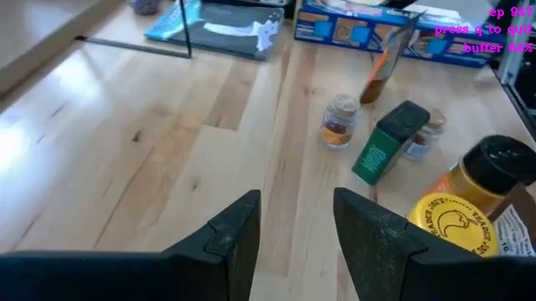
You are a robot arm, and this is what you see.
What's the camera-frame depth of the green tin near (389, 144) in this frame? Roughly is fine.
Approximately 26 cm.
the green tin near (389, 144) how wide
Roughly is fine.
Approximately 3 cm.
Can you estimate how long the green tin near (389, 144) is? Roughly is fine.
Approximately 10 cm.
